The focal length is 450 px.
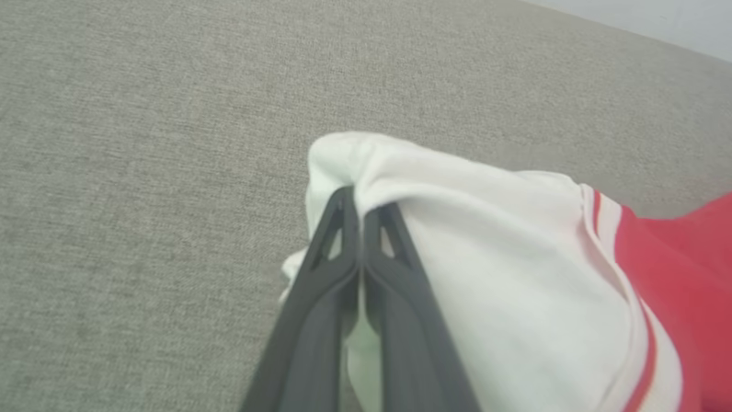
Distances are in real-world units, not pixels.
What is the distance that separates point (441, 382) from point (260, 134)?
162mm

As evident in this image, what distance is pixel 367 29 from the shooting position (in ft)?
0.937

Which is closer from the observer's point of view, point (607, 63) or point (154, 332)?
point (154, 332)

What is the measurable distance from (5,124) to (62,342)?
0.322ft

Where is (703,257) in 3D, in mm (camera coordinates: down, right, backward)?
(26, 167, -216)

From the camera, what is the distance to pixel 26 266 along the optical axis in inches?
5.85

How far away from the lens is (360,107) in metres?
0.232

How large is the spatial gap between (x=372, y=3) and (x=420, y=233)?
26.6 centimetres

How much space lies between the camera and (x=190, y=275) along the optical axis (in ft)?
0.524

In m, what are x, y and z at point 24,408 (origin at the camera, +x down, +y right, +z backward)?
(0.057, -0.096, -0.129)

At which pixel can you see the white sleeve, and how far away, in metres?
(490, 265), 0.107 metres

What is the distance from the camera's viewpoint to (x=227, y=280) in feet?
0.530

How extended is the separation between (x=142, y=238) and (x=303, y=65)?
129mm

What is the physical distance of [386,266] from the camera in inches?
3.13

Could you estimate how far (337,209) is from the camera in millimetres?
96

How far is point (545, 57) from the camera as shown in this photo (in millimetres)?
324
